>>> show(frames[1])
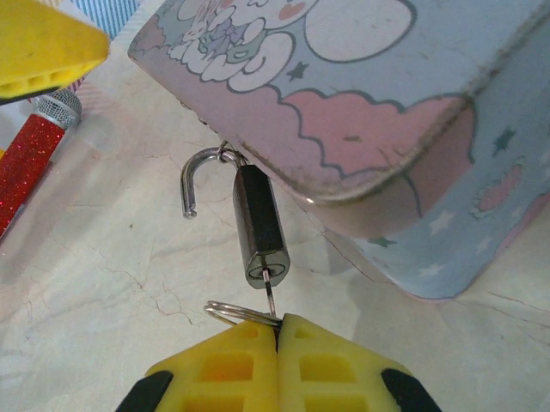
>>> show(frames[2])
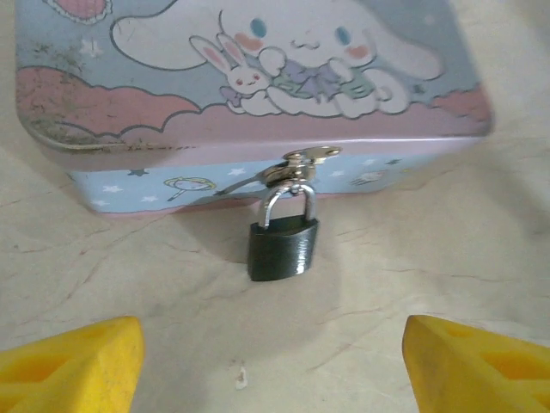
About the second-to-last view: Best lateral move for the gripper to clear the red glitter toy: right.
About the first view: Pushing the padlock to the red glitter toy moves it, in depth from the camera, farther
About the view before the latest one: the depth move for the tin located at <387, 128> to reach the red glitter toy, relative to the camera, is farther
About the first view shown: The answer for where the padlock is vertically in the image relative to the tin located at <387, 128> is down.
